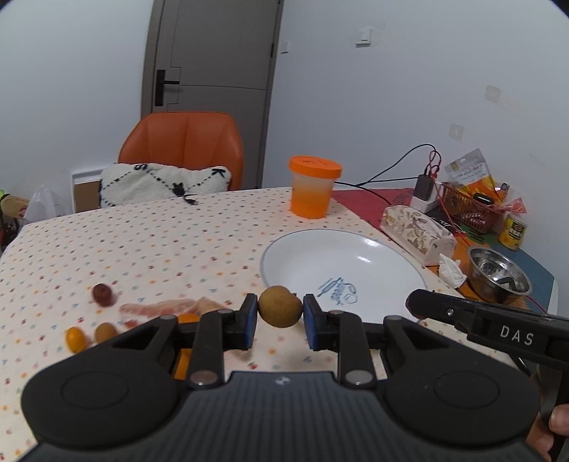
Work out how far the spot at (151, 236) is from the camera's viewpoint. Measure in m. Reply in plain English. The spot at (151, 236) appears at a camera distance of 0.386m.
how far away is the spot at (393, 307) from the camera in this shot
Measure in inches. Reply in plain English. The spot at (393, 307) appears at a camera distance of 11.6in.
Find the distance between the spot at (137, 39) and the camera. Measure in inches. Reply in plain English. The spot at (137, 39) sits 41.4in from the camera.
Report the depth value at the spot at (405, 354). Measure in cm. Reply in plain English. The spot at (405, 354) appears at a camera distance of 6.7cm.
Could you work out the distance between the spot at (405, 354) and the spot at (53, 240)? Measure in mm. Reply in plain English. From the spot at (405, 354) to the spot at (53, 240) it is 501mm.
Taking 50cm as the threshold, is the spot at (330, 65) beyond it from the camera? Yep
